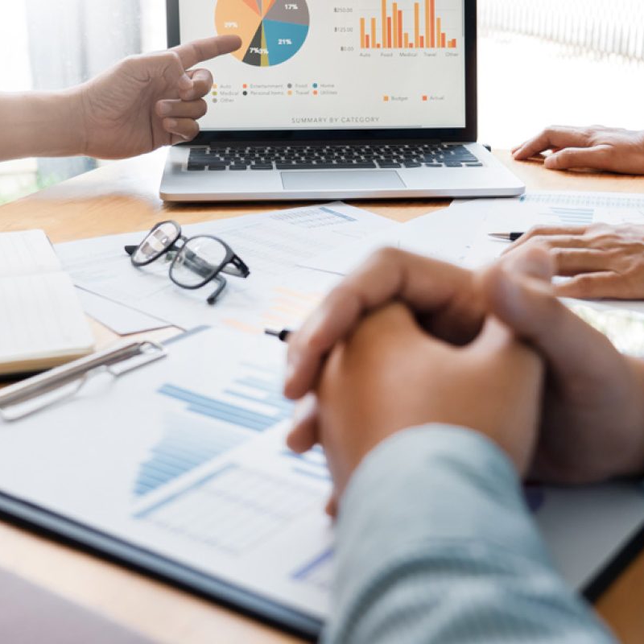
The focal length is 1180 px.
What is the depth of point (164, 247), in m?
0.80
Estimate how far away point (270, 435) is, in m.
0.55
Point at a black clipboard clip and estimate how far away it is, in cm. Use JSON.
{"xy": [66, 380], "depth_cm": 59.5}
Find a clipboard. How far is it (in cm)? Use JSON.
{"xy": [135, 553], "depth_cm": 47.0}
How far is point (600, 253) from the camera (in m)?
0.75
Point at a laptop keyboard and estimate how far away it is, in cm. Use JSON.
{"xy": [329, 157], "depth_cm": 106.3}
